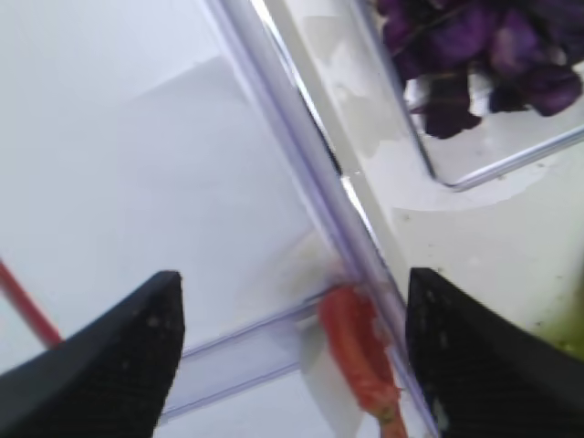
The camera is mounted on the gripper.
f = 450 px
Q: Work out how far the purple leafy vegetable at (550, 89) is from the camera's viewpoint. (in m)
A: About 0.161 m.
